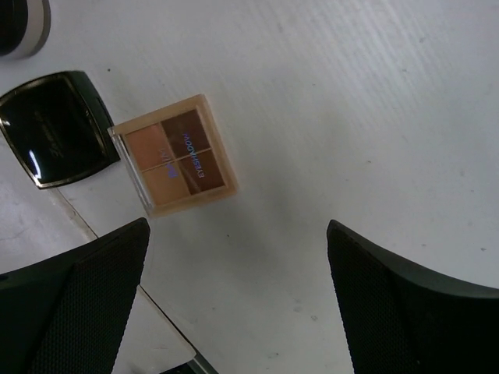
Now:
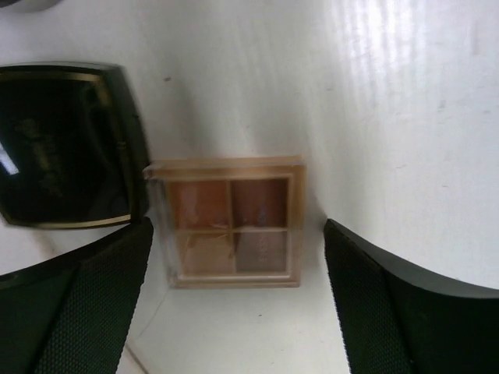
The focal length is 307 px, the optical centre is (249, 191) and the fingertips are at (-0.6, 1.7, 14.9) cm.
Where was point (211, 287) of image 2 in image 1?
[177, 210]
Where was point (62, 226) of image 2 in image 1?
[68, 180]
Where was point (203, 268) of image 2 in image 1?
[167, 197]
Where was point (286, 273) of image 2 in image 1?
[225, 185]
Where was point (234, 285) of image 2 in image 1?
[192, 204]
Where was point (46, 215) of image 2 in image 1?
[57, 173]
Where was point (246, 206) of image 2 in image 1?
[177, 138]
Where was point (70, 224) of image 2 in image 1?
[72, 177]
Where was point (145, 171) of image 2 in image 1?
[108, 130]
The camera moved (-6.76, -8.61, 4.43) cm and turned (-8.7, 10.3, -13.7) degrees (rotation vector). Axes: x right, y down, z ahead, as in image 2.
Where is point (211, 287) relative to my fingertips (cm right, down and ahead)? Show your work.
Same point in image 1: (177, 210)
Lens distortion: small
Corrected for the turn = (177, 210) rotated by (8.7, -10.3, 13.7) degrees = (118, 138)
Disparity in y = 138 - 287 = -149 px
Pixels from centre = 138 - 191 = -53 px
Depth = (focal length × move down - pixels from centre × move ahead) / disparity = (307 × (-8.61) - (-53) × 4.43) / (-149) = (-2643.27 - (-234.79)) / (-149) = -2408.48 / (-149) = 16.2 cm
Right of the camera = (x - centre x) × depth / focal length = (211 - 249) × 16.2 / 307 = -2.0 cm
Down from the camera = (y - centre y) × depth / focal length = (287 - 191) × 16.2 / 307 = 5.1 cm
Offset = (right, down, depth) - fingertips = (-2.0, 5.1, 16.2) - (-0.6, 1.7, 14.9) = (-1.4, 3.4, 1.3) cm
Between the fingers? no
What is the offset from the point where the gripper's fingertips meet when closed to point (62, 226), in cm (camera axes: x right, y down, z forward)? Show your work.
Same point in image 1: (68, 180)
Lens distortion: small
Corrected for the turn = (68, 180) rotated by (8.7, -10.3, 13.7) degrees = (-7, 70)
Disparity in y = 70 - 226 = -156 px
Pixels from centre = 70 - 191 = -121 px
Depth = (focal length × move down - pixels from centre × move ahead) / disparity = (307 × (-8.61) - (-121) × 4.43) / (-156) = (-2643.27 - (-536.03)) / (-156) = -2107.24 / (-156) = 13.5 cm
Right of the camera = (x - centre x) × depth / focal length = (62 - 249) × 13.5 / 307 = -8.2 cm
Down from the camera = (y - centre y) × depth / focal length = (226 - 191) × 13.5 / 307 = 1.5 cm
Offset = (right, down, depth) - fingertips = (-8.2, 1.5, 13.5) - (-0.6, 1.7, 14.9) = (-7.6, -0.2, -1.4) cm
Between the fingers? no
